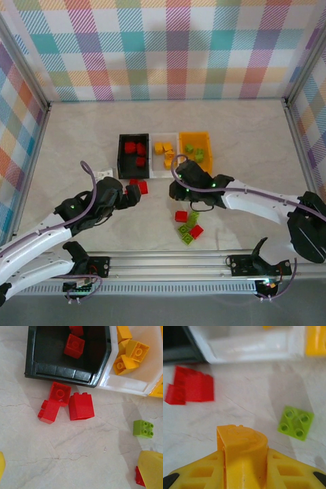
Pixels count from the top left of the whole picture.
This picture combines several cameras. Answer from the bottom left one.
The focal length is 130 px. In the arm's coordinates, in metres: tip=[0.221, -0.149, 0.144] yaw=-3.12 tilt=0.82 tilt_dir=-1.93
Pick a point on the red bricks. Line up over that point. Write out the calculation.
Red bricks: pixel (81, 406)
Where the gripper would land: (40, 452)
Offset right in the image ≈ 0.056 m
Offset up in the image ≈ 0.070 m
Image right, in the arm's axes = (cos(yaw), sin(yaw)) = (cos(-3.12), sin(-3.12)) = (-1.000, -0.022)
Image up, in the arm's axes = (-sin(yaw), cos(yaw)) = (0.022, -1.000)
Move = offset right × image right + offset up × image up = 0.056 × (-1.000, -0.022) + 0.070 × (0.022, -1.000) = (-0.054, -0.071) m
Goal = tip + move = (0.221, -0.149) + (-0.054, -0.071) = (0.167, -0.220) m
Distance to move = √((-0.054)² + (-0.071)²) = 0.089 m
Lined up before the move (within 0.02 m)? 0.089 ≥ 0.02, so no
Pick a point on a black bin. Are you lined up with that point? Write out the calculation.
Black bin: pixel (62, 371)
Where the gripper would land: (40, 452)
Offset right in the image ≈ 0.020 m
Offset up in the image ≈ 0.121 m
Image right, in the arm's axes = (cos(yaw), sin(yaw)) = (cos(-3.12), sin(-3.12)) = (-1.000, -0.022)
Image up, in the arm's axes = (-sin(yaw), cos(yaw)) = (0.022, -1.000)
Move = offset right × image right + offset up × image up = 0.020 × (-1.000, -0.022) + 0.121 × (0.022, -1.000) = (-0.017, -0.121) m
Goal = tip + move = (0.221, -0.149) + (-0.017, -0.121) = (0.204, -0.270) m
Distance to move = √((-0.017)² + (-0.121)²) = 0.122 m
Lined up (within 0.02 m)? 0.122 ≥ 0.02, so no
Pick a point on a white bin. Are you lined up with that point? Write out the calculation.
White bin: pixel (126, 382)
Where the gripper would land: (40, 452)
Offset right in the image ≈ 0.142 m
Offset up in the image ≈ 0.122 m
Image right, in the arm's axes = (cos(yaw), sin(yaw)) = (cos(-3.12), sin(-3.12)) = (-1.000, -0.022)
Image up, in the arm's axes = (-sin(yaw), cos(yaw)) = (0.022, -1.000)
Move = offset right × image right + offset up × image up = 0.142 × (-1.000, -0.022) + 0.122 × (0.022, -1.000) = (-0.139, -0.125) m
Goal = tip + move = (0.221, -0.149) + (-0.139, -0.125) = (0.082, -0.274) m
Distance to move = √((-0.139)² + (-0.125)²) = 0.187 m
Lined up (within 0.02 m)? 0.187 ≥ 0.02, so no
